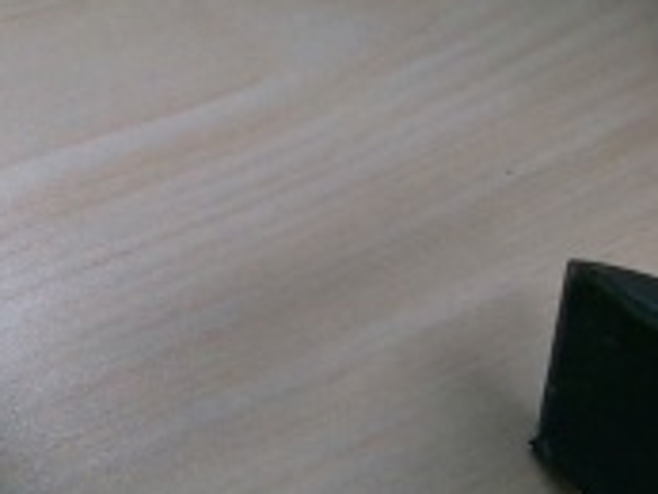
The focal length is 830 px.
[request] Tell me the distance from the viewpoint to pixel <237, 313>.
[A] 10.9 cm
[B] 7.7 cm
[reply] A
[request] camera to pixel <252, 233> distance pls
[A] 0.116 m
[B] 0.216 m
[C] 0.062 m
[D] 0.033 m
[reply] A
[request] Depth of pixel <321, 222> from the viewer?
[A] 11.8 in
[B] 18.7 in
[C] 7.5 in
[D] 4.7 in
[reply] D
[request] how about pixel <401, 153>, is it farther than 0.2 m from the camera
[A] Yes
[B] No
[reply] B
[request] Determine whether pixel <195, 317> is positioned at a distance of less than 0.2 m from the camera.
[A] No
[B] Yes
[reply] B
